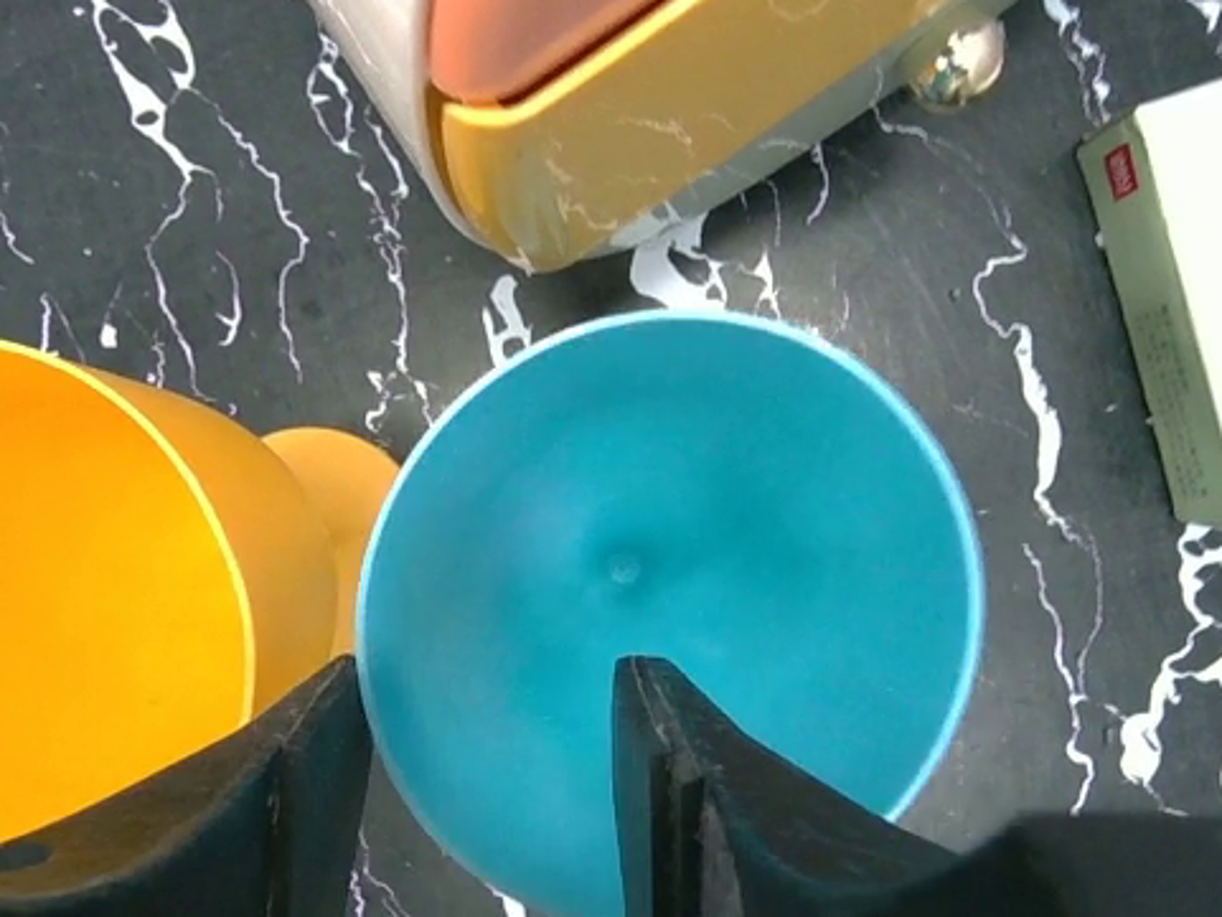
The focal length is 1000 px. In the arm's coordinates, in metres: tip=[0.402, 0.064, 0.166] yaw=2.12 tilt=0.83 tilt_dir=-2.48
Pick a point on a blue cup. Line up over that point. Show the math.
Blue cup: pixel (705, 494)
Going straight down, the gripper lands at: (511, 650)
Error right in the picture ≈ 0.033 m
Error up in the picture ≈ 0.028 m
Picture right, in the arm's axes = (cos(yaw), sin(yaw)) = (cos(2.12), sin(2.12)) = (-0.522, 0.853)
Picture up, in the arm's axes = (-sin(yaw), cos(yaw)) = (-0.853, -0.522)
Move = error right × picture right + error up × picture up = 0.033 × (-0.522, 0.853) + 0.028 × (-0.853, -0.522) = (-0.041, 0.014) m
New position = tip + move = (0.402, 0.064) + (-0.041, 0.014) = (0.361, 0.078) m
Length of the move = √((-0.041)² + 0.014²) = 0.043 m
Lined up already (within 0.02 m)? 0.043 ≥ 0.02, so no
